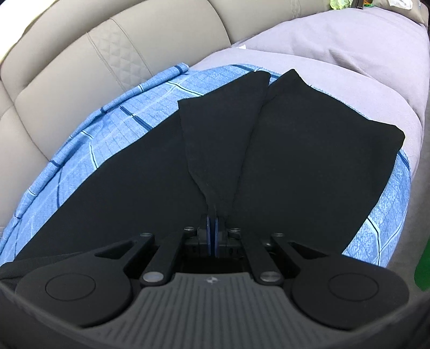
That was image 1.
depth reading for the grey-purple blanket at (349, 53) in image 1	11.4 in
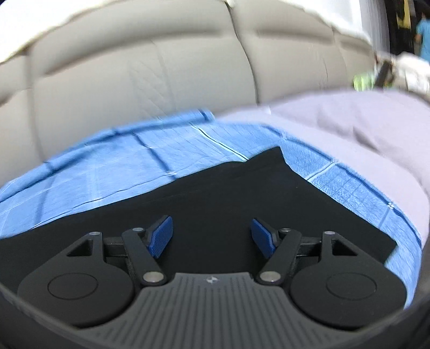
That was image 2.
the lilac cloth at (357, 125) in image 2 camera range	15.1 in
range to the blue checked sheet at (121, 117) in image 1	13.6 in
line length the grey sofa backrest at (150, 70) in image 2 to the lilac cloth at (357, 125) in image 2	20.0 in
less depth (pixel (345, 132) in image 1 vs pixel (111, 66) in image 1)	pixel (345, 132) in image 1
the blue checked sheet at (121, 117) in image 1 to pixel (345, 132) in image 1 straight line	14.2 in
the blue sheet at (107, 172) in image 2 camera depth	10.5 in
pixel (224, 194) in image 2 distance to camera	7.1 in
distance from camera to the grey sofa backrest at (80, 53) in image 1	13.5 in
